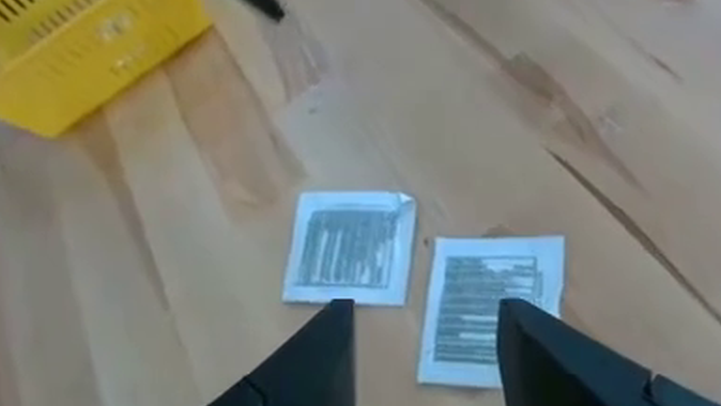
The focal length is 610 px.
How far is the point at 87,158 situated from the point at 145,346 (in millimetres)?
140

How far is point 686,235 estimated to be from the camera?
0.666 ft

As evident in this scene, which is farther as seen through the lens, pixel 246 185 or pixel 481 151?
pixel 246 185

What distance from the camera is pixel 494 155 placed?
251 mm

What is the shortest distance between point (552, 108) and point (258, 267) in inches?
5.61

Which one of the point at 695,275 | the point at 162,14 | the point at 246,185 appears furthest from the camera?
the point at 162,14

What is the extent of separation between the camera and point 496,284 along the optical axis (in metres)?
0.22

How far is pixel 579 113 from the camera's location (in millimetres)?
243

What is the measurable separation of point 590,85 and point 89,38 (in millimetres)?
262

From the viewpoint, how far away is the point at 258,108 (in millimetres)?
325

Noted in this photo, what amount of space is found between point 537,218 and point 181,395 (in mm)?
163

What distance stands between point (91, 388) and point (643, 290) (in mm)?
237

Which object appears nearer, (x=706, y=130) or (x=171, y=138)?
(x=706, y=130)

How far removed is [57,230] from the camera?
0.34m

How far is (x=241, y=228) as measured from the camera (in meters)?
0.29

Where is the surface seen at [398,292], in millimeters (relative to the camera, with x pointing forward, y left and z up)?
(238, -15, -35)

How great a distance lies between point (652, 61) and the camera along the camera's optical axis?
0.24 metres

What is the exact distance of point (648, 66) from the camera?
0.24 metres

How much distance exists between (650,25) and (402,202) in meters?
0.12

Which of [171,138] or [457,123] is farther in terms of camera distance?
[171,138]

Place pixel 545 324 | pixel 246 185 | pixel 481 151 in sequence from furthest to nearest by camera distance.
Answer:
pixel 246 185 > pixel 481 151 > pixel 545 324

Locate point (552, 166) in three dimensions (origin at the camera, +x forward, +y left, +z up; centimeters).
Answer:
(23.7, -7.5, 1.4)

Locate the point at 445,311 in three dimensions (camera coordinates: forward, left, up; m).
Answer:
(0.226, -0.032, -0.040)
